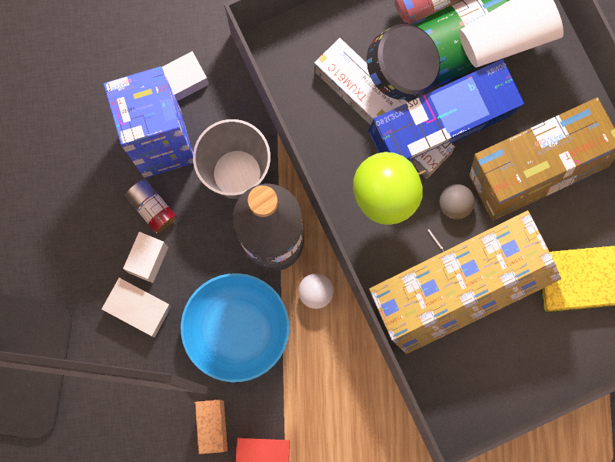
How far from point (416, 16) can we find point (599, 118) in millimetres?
249

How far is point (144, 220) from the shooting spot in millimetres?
1657

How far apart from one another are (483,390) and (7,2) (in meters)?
0.776

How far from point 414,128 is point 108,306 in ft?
1.401

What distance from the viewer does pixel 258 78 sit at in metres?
1.570

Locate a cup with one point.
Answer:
(231, 157)

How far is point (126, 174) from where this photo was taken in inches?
65.57

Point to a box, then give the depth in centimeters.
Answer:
(465, 283), 153.3 centimeters

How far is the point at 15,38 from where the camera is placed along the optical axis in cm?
169.3

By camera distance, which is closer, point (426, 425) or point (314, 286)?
point (426, 425)

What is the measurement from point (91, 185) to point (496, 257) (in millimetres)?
514

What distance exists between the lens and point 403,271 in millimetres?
1640

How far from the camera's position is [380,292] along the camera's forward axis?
1559 millimetres

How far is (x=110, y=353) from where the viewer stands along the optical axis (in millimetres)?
1633

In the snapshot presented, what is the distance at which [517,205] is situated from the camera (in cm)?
161.8

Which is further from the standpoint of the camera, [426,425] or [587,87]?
[587,87]

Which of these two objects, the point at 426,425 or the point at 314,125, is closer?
the point at 426,425

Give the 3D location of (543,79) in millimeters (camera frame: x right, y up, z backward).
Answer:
(298, 190, -1674)

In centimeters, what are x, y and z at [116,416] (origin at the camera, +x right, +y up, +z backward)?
(-23.3, -22.6, -162.2)
